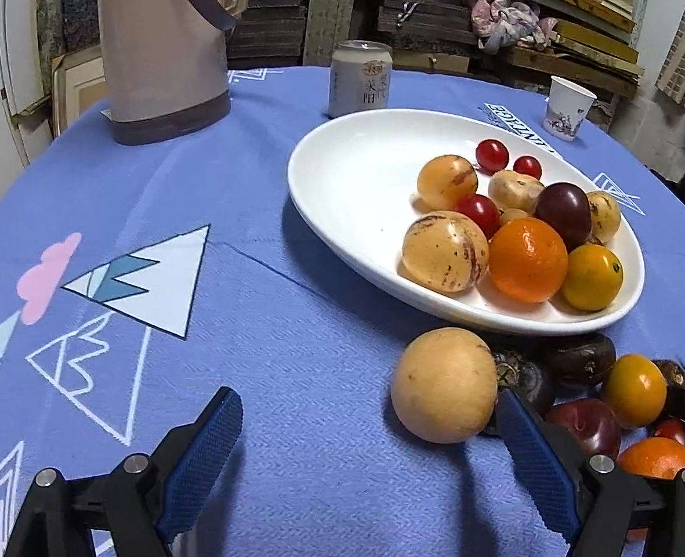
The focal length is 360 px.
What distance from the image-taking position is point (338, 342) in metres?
0.169

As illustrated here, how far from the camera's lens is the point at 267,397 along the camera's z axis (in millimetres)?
148

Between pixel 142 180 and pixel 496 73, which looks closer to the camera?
pixel 142 180

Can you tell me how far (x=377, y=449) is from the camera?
0.434 ft

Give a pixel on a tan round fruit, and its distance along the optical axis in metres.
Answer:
(445, 386), 0.115 metres

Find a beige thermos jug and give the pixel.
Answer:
(165, 14)

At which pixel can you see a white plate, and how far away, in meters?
[346, 171], 0.257 meters

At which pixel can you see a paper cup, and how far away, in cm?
(569, 107), 38.3 cm

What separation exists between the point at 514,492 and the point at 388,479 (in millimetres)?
55

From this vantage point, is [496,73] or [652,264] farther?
[496,73]

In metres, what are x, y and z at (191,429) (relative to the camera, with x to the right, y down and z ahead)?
(-0.043, 0.041, 0.088)

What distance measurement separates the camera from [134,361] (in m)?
0.154

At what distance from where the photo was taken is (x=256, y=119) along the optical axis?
0.366 meters

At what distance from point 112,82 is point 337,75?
0.831 feet

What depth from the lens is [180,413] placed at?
139 millimetres

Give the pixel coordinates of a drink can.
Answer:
(361, 78)

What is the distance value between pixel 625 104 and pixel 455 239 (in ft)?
6.140

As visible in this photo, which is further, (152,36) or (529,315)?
(152,36)

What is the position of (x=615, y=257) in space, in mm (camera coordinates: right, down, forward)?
(148, -13, 152)

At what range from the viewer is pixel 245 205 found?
0.246 meters

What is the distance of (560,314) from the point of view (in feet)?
0.566

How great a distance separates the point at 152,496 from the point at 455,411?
3.79 inches
